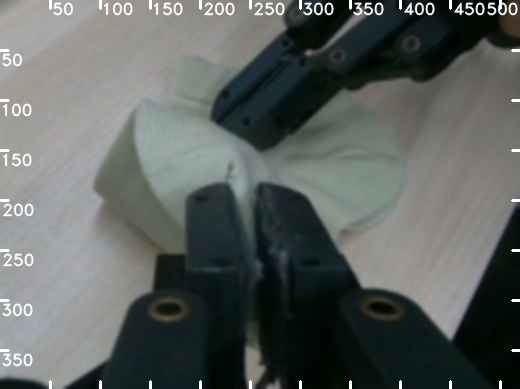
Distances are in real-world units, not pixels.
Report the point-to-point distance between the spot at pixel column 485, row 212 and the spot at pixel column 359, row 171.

0.054 metres

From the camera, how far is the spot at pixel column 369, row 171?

0.213 metres

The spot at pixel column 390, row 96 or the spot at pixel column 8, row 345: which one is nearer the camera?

the spot at pixel column 8, row 345

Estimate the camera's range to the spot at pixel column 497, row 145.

0.238 metres

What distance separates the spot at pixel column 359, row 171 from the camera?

0.211 metres

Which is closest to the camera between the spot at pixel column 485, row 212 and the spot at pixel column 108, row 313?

the spot at pixel column 108, row 313

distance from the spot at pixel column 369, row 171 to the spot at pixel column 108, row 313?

0.116 metres

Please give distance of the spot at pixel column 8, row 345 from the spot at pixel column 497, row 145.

0.211 metres

